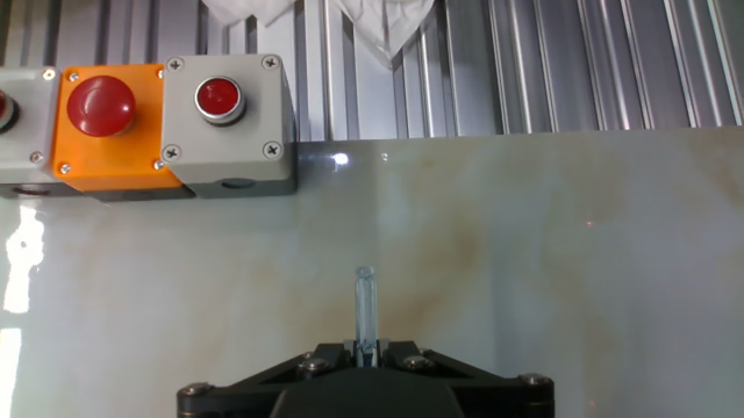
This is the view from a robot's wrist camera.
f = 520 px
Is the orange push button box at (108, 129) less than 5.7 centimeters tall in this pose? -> No
